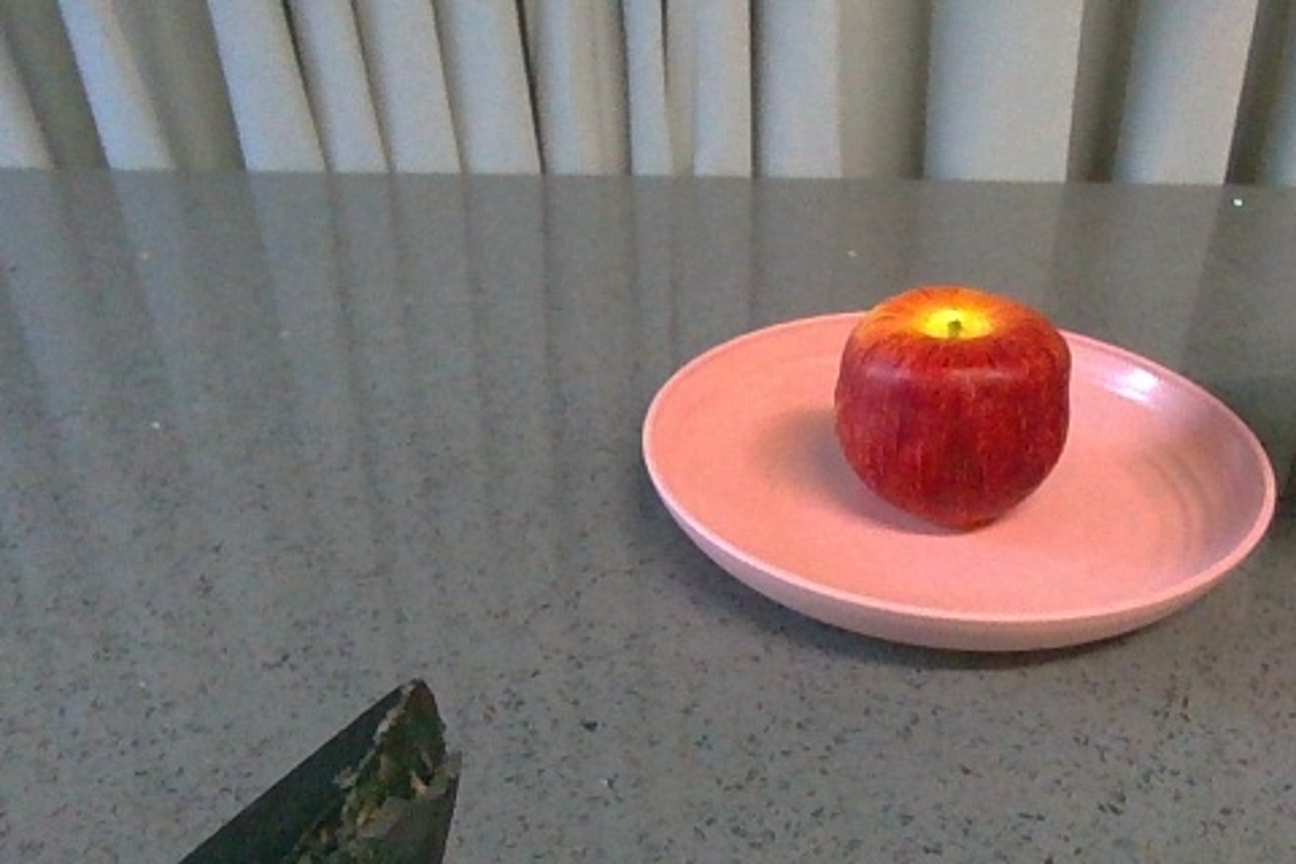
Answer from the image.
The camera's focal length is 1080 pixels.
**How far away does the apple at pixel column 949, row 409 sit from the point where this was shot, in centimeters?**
30.3cm.

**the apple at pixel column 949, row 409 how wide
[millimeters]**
69mm.

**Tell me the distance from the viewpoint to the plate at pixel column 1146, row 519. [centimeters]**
34.0cm.

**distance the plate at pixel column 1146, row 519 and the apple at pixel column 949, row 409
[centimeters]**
8.4cm.

